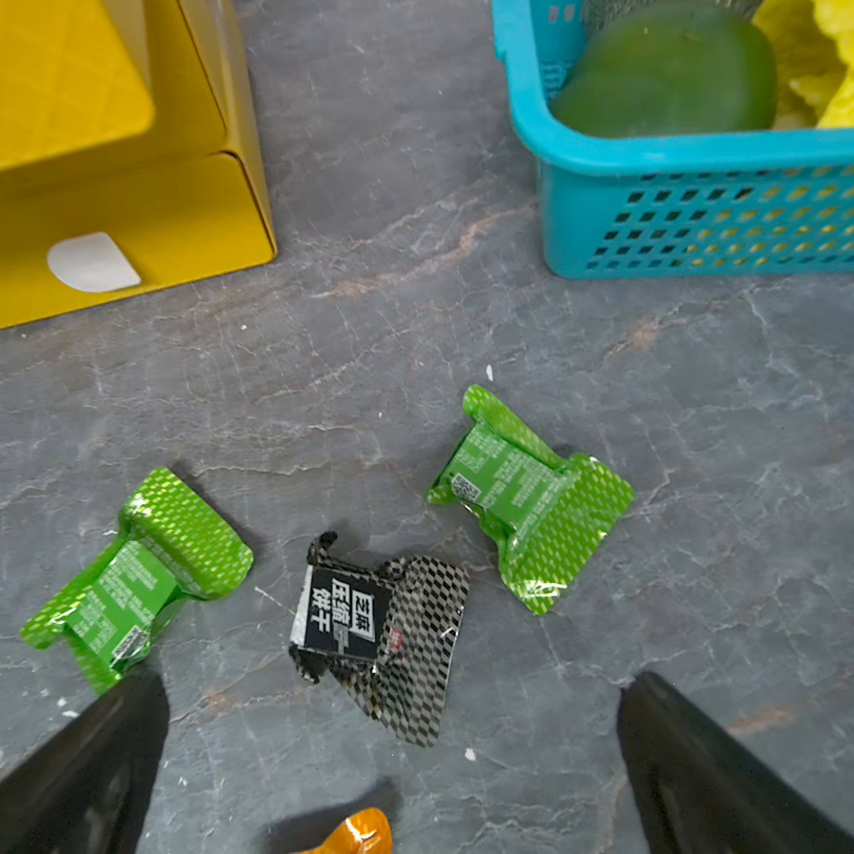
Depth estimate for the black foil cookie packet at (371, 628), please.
7.9 in
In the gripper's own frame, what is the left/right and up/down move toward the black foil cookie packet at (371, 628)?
0.4 in to the left, then 2.9 in down
